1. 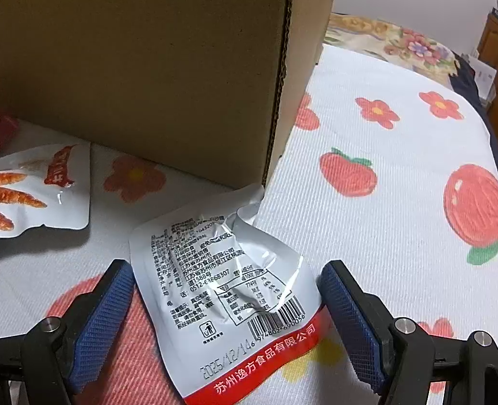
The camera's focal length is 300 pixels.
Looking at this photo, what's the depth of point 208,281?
I'd say 4.0 in.
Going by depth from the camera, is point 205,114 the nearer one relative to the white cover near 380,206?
yes
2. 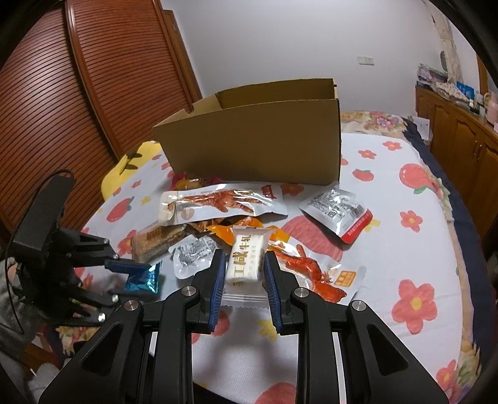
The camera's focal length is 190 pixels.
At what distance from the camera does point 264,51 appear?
About 60.0 in from the camera.
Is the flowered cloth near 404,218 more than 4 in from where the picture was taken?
yes
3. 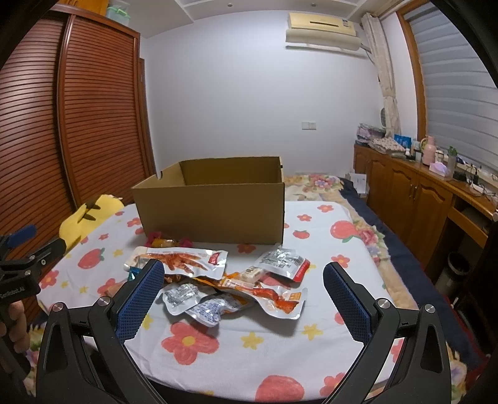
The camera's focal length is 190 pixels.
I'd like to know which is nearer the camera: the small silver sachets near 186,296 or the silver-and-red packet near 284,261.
It's the small silver sachets.
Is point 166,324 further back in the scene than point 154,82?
no
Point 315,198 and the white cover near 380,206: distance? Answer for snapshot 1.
Somewhere around 1.4 in.
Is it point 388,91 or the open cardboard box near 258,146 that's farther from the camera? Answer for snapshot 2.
That's point 388,91.
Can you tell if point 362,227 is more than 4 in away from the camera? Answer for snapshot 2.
yes
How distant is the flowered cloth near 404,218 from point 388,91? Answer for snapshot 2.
The distance is about 84.4 in.
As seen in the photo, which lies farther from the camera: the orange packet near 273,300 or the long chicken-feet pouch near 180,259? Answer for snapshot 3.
The long chicken-feet pouch is more distant.
